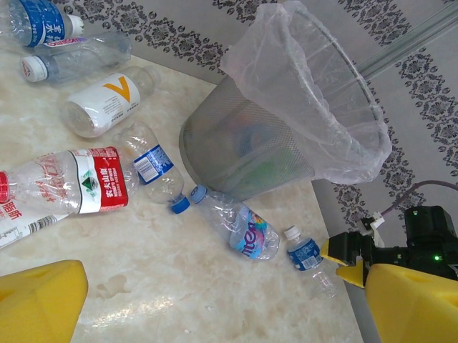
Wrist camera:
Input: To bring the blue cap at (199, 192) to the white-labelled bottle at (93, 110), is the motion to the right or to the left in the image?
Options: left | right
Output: left
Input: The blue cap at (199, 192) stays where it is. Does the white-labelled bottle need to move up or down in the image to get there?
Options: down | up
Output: down
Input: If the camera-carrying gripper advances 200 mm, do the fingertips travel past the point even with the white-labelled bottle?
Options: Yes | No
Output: No
